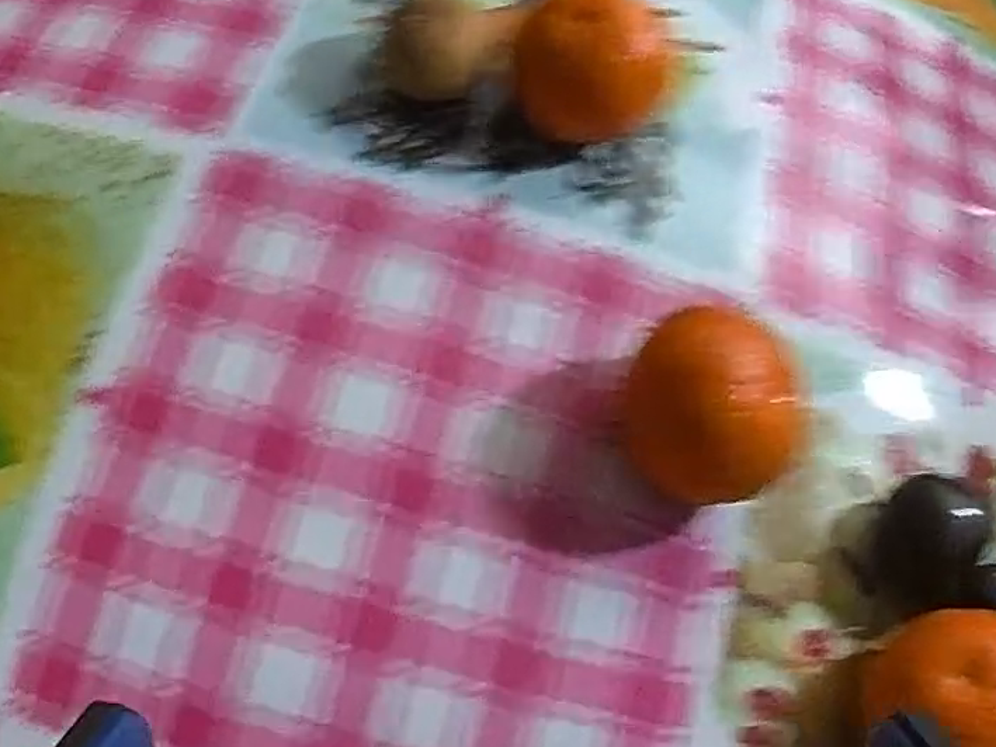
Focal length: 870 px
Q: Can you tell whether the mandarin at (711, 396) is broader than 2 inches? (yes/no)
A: no
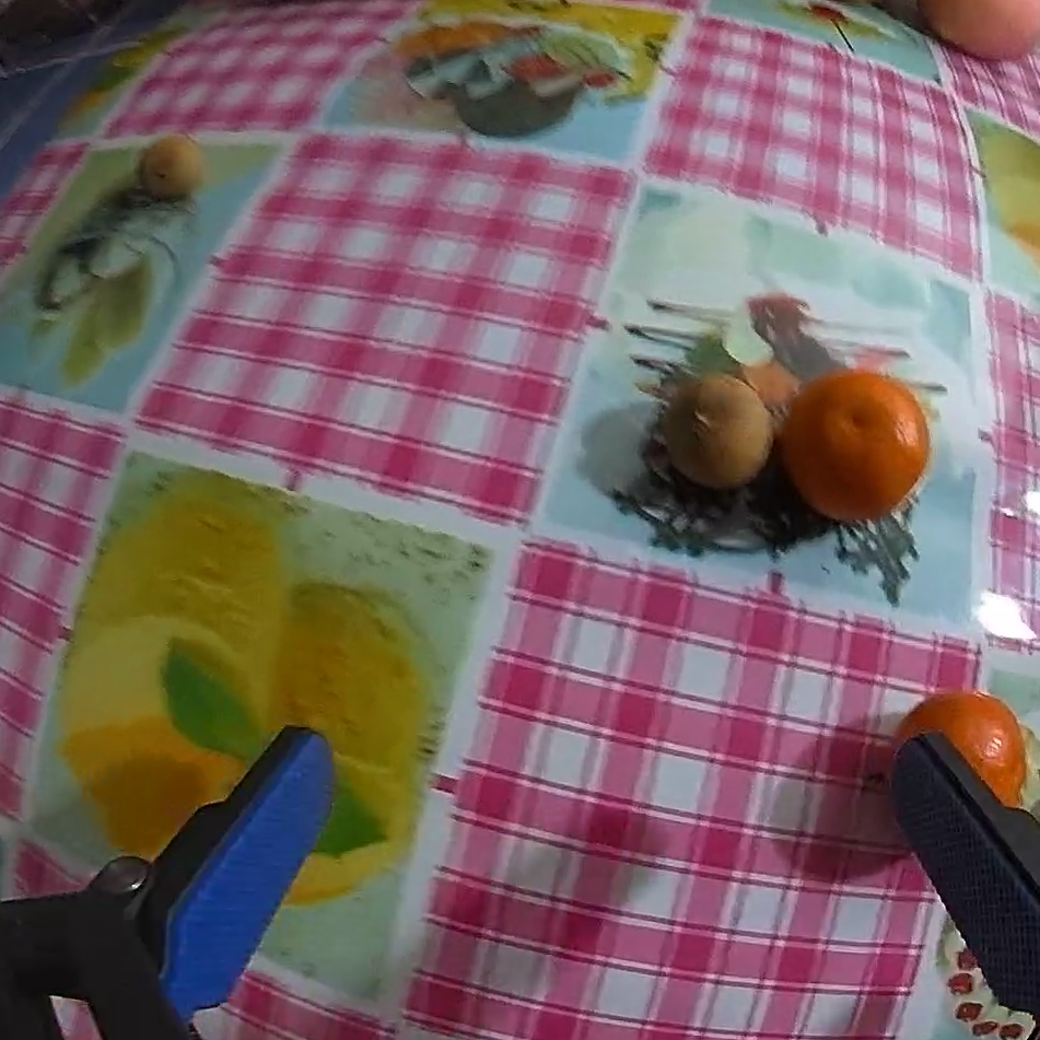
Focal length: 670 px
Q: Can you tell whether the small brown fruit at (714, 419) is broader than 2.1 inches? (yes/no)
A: no
